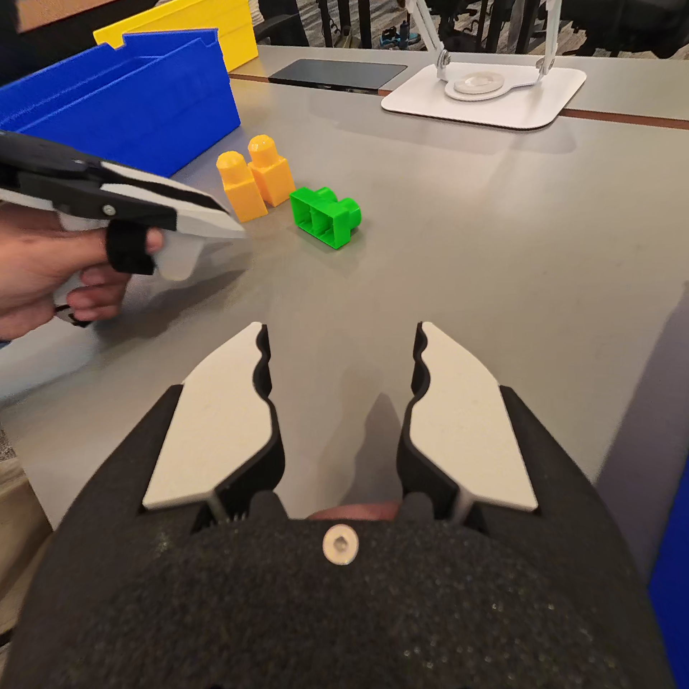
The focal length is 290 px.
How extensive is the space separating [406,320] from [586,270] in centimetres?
13.9

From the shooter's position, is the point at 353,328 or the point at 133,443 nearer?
the point at 133,443

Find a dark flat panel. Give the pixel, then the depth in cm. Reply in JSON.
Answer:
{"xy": [335, 73], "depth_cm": 51.7}

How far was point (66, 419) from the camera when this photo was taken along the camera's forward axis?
0.213 metres

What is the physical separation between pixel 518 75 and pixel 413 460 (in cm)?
54.7

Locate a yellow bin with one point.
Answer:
[209,22]

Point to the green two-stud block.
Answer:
(324,216)

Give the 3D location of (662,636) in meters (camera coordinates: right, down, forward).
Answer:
(0.126, 0.115, 0.115)

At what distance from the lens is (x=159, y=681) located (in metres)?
0.036

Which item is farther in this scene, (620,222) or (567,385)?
(620,222)

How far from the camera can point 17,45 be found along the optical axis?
1.661 ft

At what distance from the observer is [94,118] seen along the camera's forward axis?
303mm

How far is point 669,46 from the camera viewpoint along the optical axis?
3.186ft

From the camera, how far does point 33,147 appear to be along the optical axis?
0.582 feet

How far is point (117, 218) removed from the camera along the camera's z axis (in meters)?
0.177

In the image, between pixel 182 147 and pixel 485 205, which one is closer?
pixel 485 205

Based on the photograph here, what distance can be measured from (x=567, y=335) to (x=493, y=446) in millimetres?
167

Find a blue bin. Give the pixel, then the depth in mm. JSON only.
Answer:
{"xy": [123, 108], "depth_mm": 319}

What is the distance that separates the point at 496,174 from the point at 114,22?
83.8cm

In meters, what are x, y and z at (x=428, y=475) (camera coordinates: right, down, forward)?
(0.020, 0.031, 0.068)

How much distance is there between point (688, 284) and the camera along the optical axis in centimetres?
19.7
